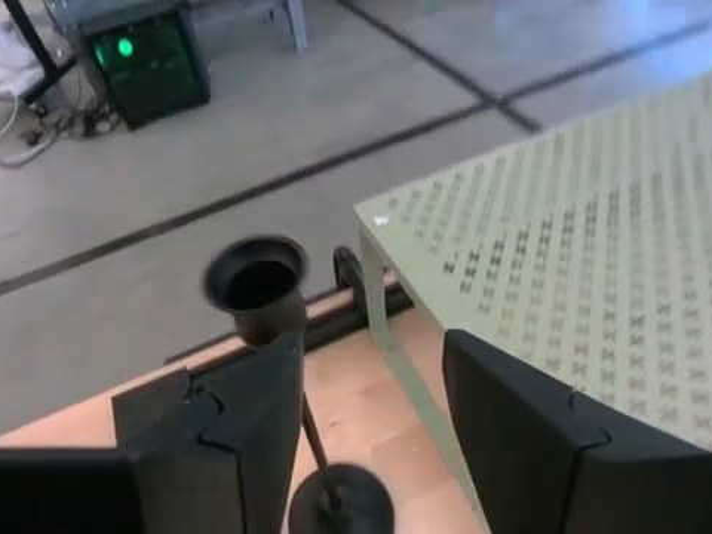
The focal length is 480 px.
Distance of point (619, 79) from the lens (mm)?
2121 mm
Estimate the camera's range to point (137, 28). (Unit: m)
2.056 m
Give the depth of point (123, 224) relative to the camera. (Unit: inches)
71.1 in
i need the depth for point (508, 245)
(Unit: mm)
285 mm
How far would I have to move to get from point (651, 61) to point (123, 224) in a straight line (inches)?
93.3 in
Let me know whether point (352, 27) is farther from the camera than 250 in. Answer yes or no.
no
